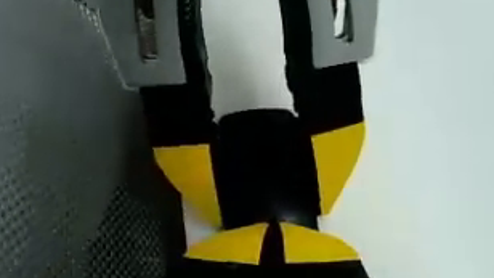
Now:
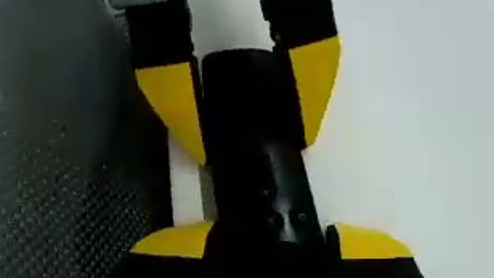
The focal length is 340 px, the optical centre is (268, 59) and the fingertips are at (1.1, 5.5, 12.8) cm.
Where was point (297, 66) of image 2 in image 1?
[318, 151]
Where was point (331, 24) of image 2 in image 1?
[358, 109]
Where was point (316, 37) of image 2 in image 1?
[341, 124]
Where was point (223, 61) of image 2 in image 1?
[243, 123]
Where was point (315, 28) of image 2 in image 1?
[340, 114]
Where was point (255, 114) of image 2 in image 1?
[272, 177]
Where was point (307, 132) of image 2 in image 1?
[323, 197]
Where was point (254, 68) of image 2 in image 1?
[274, 133]
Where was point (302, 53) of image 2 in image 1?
[324, 139]
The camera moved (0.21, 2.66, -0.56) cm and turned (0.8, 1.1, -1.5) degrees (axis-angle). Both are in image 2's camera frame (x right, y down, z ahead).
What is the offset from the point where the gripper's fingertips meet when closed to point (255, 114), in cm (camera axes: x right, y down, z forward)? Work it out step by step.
Same point in image 1: (272, 177)
Lens distortion: small
Corrected for the turn = (272, 177) rotated by (-0.8, -1.1, 1.5) degrees = (262, 182)
Parallax in y = 182 - 114 = 68 px
Pixels from centre = 182 - 59 = 123 px
Depth = (focal length * move down - pixels from centre * move ahead) / parallax = (340 * 2.66 - 123 * (-0.56)) / 68 = (904.4 - (-68.88)) / 68 = 973.28 / 68 = 14.3 cm
Right of the camera = (x - centre x) * depth / focal length = (255 - 268) * 14.3 / 340 = -0.5 cm
Down from the camera = (y - centre y) * depth / focal length = (114 - 59) * 14.3 / 340 = 2.3 cm
Offset = (right, down, depth) - fingertips = (-0.5, 2.3, 14.3) - (1.1, 5.5, 12.8) = (-1.6, -3.2, 1.5) cm
Between the fingers? no
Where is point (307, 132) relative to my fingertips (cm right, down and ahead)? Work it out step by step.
Same point in image 1: (323, 197)
Lens distortion: too large to triangulate
Depth ~ 14.7 cm
Right of the camera = (x - centre x) * depth / focal length = (307 - 268) * 14.7 / 340 = 1.7 cm
Down from the camera = (y - centre y) * depth / focal length = (132 - 59) * 14.7 / 340 = 3.2 cm
Offset = (right, down, depth) - fingertips = (1.7, 3.2, 14.7) - (1.1, 5.5, 12.8) = (0.6, -2.3, 1.9) cm
Between the fingers? no
